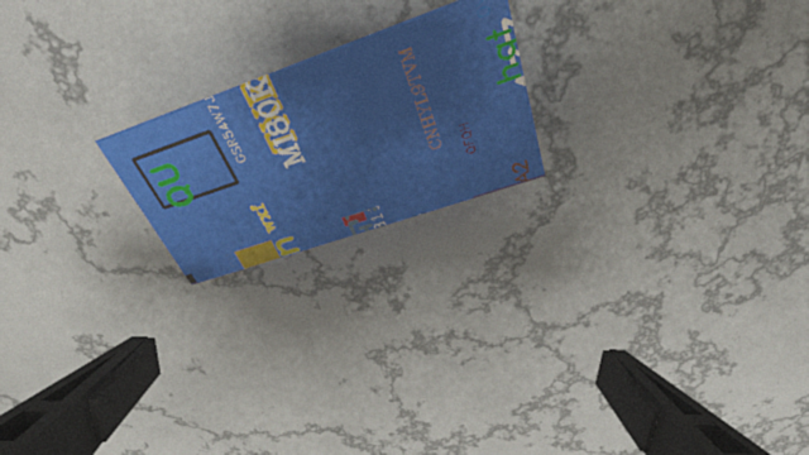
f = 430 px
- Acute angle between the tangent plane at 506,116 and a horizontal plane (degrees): 0
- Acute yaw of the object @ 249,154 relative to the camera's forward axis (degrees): 69
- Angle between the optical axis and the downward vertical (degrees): 26
